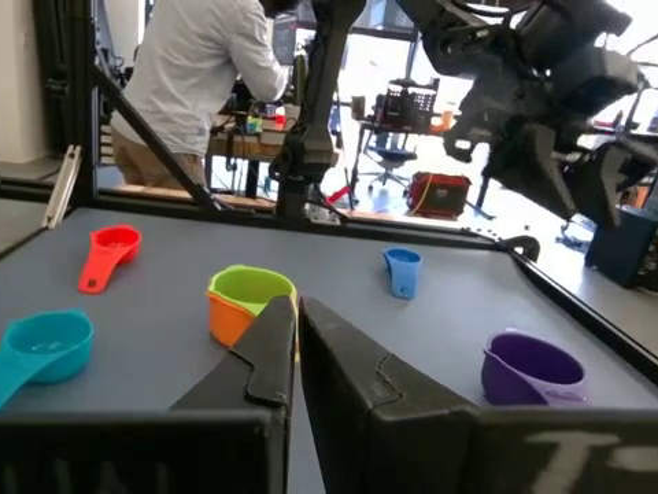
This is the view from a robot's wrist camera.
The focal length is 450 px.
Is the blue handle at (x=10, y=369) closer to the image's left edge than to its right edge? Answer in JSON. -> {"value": "yes"}
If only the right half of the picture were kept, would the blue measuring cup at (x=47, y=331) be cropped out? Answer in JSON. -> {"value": "yes"}
